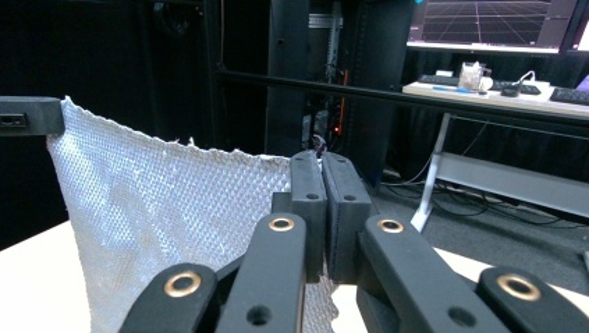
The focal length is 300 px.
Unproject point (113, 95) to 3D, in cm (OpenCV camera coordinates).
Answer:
(-71.3, -28.0, 118.2)

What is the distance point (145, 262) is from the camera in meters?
0.191

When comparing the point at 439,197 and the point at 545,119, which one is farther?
the point at 439,197

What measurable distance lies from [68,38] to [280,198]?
127.7 centimetres

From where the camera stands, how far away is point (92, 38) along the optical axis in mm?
1069

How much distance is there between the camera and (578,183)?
49.21 inches

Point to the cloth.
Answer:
(178, 209)

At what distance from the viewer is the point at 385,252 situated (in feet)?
0.204

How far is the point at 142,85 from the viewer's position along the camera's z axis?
126.3 centimetres

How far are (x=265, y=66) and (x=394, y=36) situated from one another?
2.047ft

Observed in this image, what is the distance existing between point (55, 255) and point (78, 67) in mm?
887

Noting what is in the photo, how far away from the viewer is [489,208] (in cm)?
175.1

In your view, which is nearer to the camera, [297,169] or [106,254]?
[297,169]

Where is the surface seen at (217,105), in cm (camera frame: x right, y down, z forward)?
(-38.3, -30.7, 151.3)

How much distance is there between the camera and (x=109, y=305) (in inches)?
8.45

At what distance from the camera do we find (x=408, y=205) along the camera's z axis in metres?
1.777

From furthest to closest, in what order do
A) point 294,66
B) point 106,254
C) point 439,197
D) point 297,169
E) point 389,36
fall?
point 439,197
point 294,66
point 389,36
point 106,254
point 297,169

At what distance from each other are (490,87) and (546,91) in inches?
7.62
